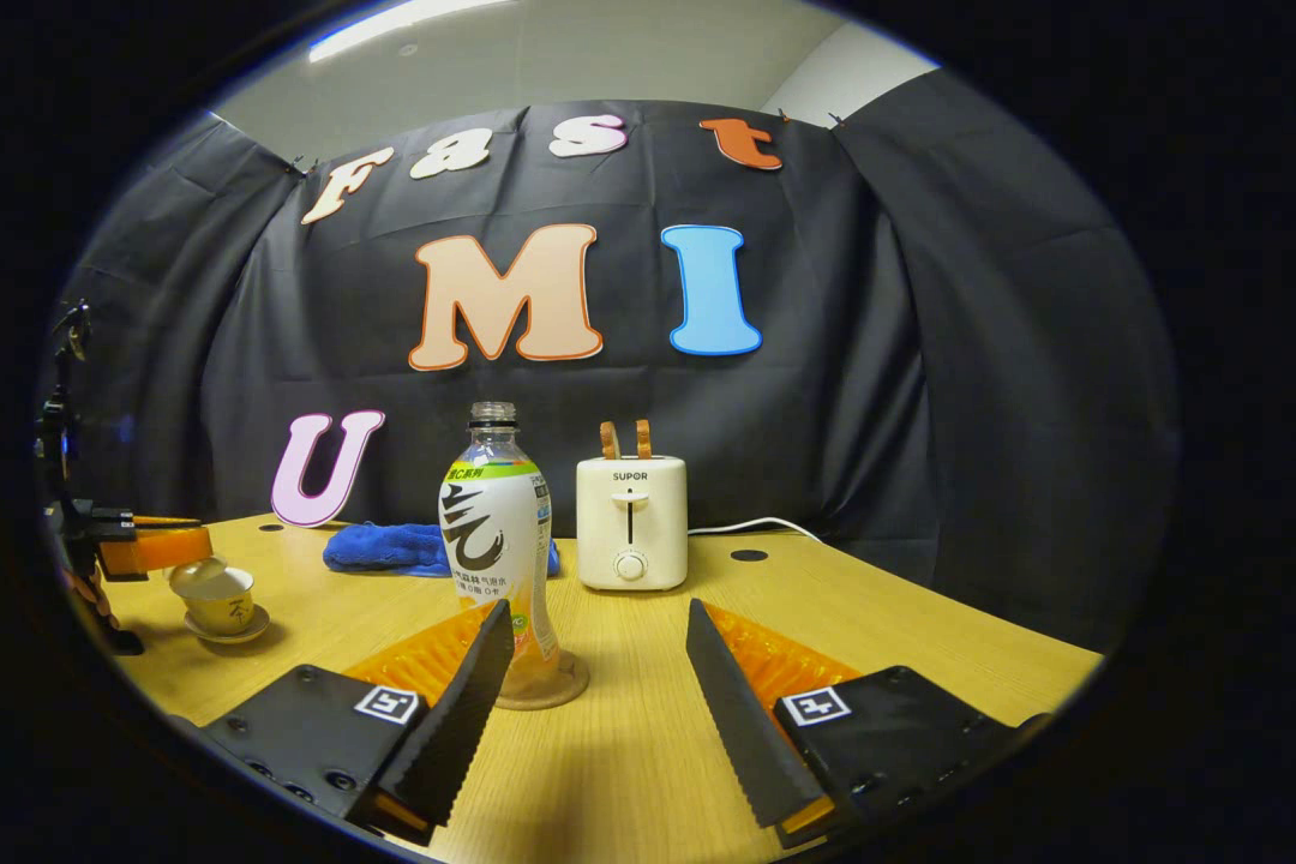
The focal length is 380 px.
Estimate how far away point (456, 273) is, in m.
0.69
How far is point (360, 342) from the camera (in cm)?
69.8
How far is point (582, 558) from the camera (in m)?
0.42
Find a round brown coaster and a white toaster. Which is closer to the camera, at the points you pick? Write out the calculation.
Round brown coaster: at (553, 691), depth ≈ 20.1 cm
White toaster: at (634, 505), depth ≈ 39.5 cm
Comparison: 20.1 < 39.5
Answer: round brown coaster
